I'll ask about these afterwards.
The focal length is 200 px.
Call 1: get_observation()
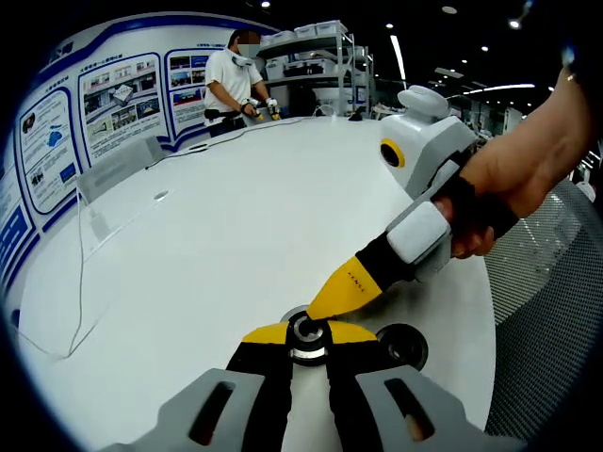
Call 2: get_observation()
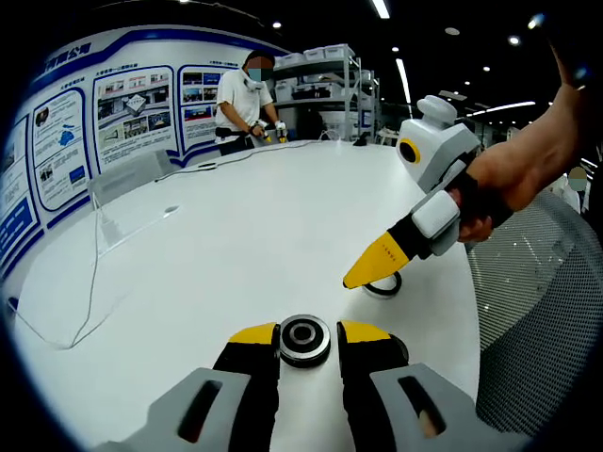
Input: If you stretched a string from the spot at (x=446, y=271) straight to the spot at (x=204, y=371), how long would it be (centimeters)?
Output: about 26.9 cm
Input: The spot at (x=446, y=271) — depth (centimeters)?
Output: about 21.0 cm
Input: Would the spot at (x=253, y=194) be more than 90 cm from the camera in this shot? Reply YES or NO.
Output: NO
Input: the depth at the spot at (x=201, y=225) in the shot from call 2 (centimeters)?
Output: about 33.2 cm
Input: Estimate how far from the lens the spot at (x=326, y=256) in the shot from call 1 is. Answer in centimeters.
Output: about 20.2 cm
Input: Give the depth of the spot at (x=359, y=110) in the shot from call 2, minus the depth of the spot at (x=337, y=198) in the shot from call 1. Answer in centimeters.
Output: 233.9 cm
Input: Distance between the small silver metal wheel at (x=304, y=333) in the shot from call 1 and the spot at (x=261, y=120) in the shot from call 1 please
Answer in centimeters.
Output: about 161.5 cm
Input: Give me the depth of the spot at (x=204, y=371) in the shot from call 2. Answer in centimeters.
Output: about 5.6 cm
